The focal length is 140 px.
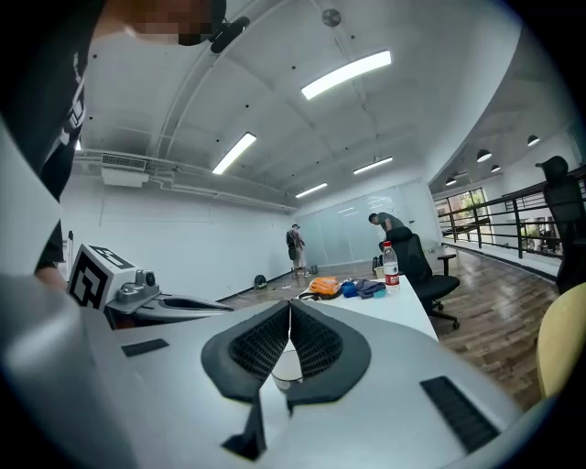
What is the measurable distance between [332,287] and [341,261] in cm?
496.3

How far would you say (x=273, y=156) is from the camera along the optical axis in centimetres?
386.5

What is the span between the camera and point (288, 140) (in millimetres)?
3350

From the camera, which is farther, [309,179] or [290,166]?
[309,179]

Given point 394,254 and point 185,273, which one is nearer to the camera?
point 394,254

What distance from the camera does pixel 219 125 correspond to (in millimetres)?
2315

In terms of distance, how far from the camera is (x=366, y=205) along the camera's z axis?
4729mm

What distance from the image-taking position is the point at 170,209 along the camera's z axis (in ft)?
9.277

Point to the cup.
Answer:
(286, 368)

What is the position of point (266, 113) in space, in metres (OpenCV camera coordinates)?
(-0.489, -2.482, 2.350)

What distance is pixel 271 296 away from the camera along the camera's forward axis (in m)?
3.312

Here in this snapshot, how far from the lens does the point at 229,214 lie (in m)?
4.130

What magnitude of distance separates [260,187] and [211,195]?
1.954 meters

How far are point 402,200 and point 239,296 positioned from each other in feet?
20.217

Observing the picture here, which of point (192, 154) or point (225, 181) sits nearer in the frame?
point (192, 154)

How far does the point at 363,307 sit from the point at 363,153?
521.3cm

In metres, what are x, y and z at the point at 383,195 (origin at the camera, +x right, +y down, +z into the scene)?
(3.361, -1.317, 4.387)

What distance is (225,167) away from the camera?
8.338 feet
